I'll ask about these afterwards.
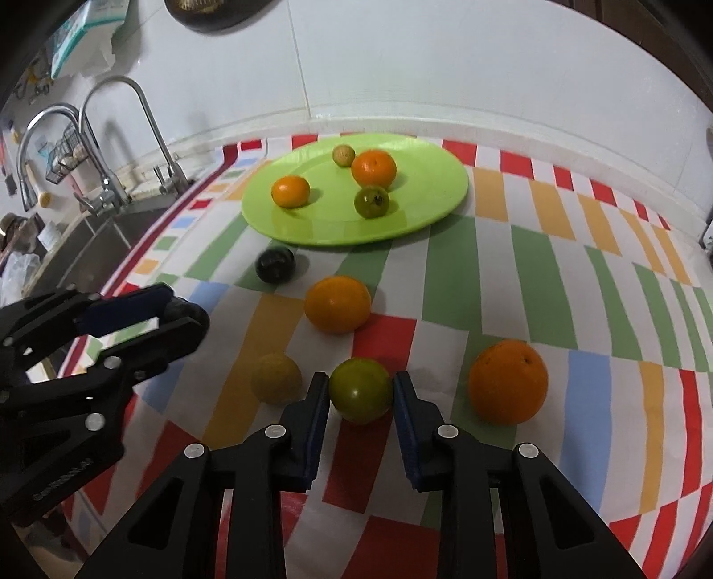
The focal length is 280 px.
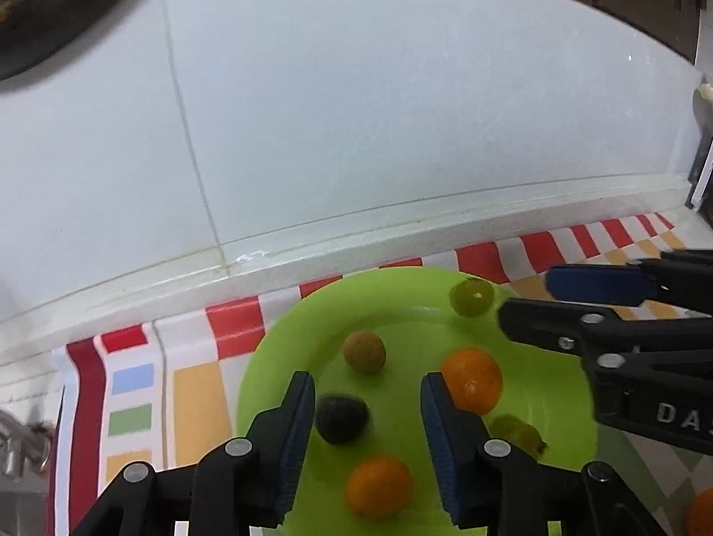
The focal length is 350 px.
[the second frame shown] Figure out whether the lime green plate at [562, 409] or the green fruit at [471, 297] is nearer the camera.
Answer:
The lime green plate
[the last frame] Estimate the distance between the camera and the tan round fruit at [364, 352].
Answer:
21.5 cm
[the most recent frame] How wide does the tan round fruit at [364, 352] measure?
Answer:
2.6 cm
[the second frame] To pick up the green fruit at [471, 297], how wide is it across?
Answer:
3.2 cm
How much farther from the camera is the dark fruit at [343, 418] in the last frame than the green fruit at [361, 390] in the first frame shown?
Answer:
6.9 cm
